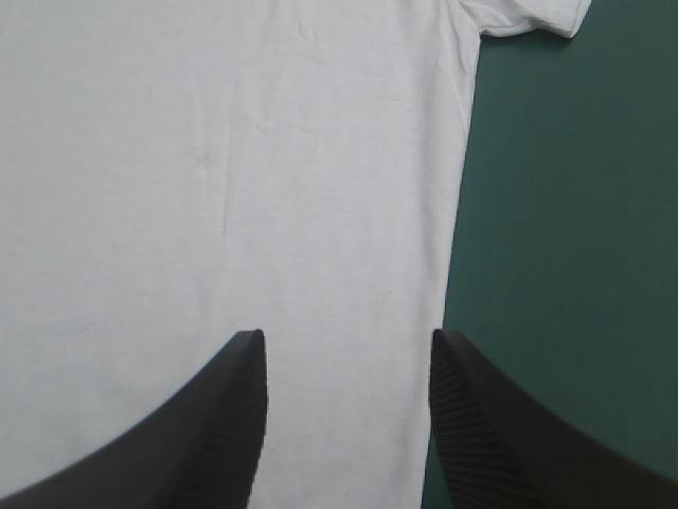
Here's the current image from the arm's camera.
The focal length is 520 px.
further back: pixel (x=384, y=277) or pixel (x=180, y=450): Pixel (x=384, y=277)
pixel (x=418, y=444) depth value: 9.8 in
distance camera to pixel (x=334, y=371): 10.4 in
camera depth of pixel (x=517, y=364): 10.3 in
range pixel (x=418, y=444) to pixel (x=254, y=288): 4.6 in
depth to pixel (x=284, y=463): 10.0 in
pixel (x=254, y=288) depth: 11.4 in
